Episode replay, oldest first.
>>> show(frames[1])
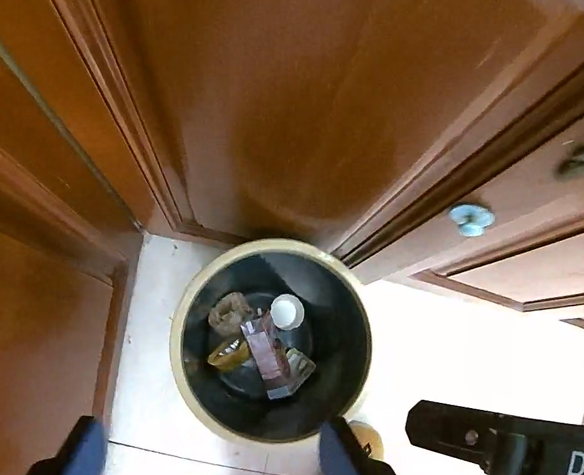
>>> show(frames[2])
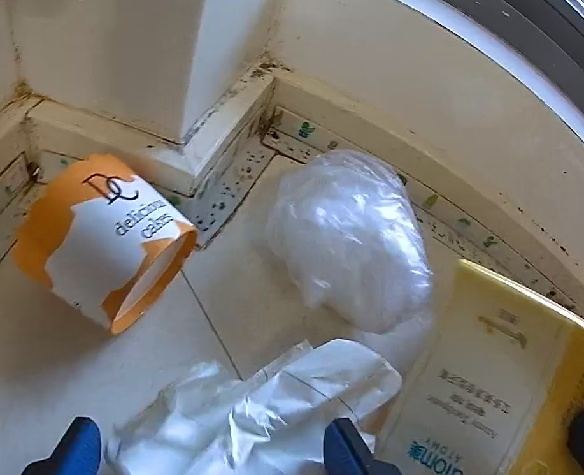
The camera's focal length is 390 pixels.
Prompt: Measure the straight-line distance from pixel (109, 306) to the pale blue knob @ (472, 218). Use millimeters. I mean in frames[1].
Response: My estimate is 446 mm.

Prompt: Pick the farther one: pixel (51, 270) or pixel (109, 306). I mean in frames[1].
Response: Pixel (109, 306) is deeper.

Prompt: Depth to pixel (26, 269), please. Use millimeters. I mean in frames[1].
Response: Close to 258 mm.

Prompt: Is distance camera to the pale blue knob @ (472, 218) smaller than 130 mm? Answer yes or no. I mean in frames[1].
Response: no

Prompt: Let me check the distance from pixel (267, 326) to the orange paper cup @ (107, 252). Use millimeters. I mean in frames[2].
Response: Somewhere around 79 mm.

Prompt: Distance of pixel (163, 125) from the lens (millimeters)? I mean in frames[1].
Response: Depth: 282 mm.

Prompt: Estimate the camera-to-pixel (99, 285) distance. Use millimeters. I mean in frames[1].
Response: I'd estimate 436 mm.

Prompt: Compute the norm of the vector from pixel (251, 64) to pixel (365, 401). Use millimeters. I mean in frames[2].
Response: Close to 165 mm.

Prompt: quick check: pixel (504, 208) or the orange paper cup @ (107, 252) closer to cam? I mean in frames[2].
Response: The orange paper cup @ (107, 252).

